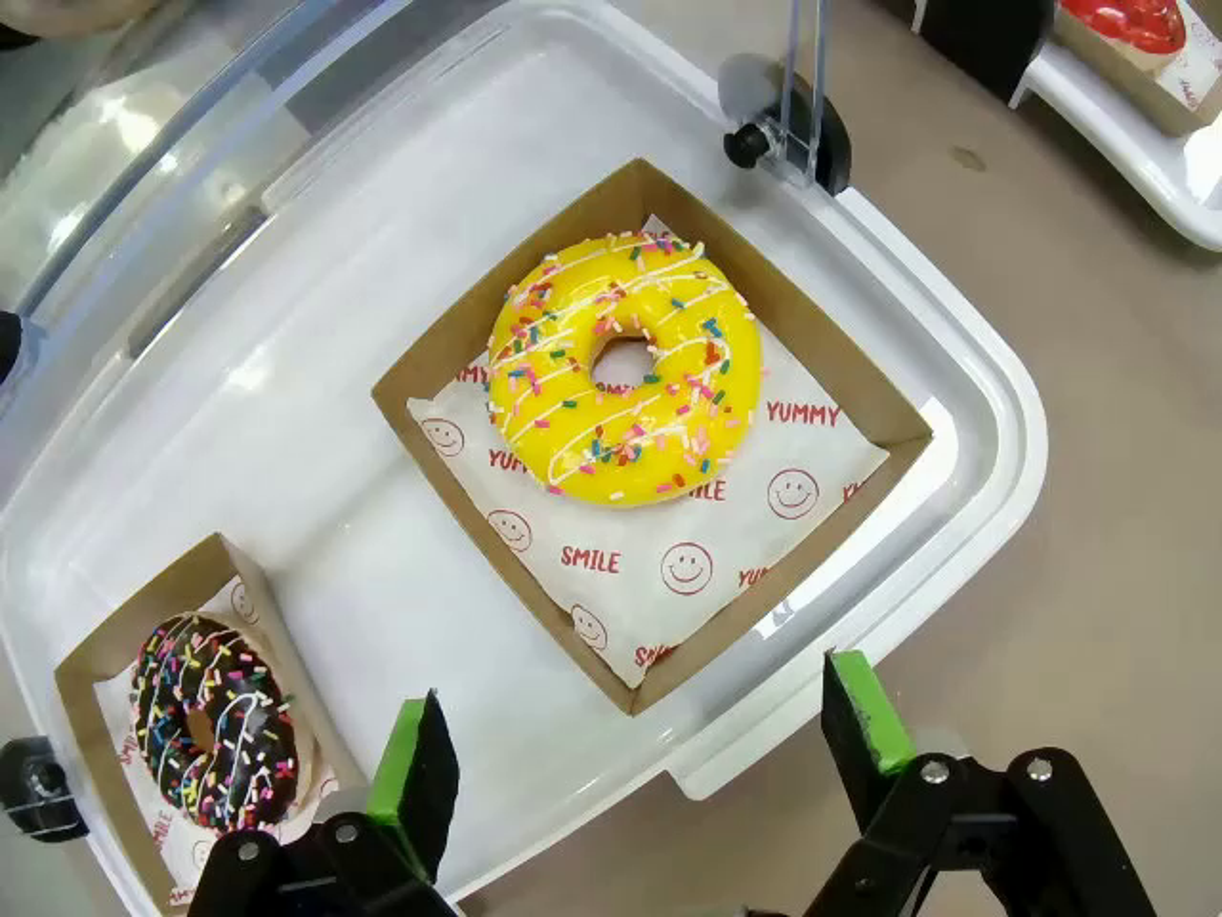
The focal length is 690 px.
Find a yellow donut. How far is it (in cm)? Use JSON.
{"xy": [638, 447], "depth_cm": 21.1}
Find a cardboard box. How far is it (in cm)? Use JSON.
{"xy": [621, 201], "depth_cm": 23.7}
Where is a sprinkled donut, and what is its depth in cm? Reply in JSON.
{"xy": [197, 667], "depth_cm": 21.9}
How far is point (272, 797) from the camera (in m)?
0.214
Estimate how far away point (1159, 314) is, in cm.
22.4
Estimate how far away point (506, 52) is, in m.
0.271
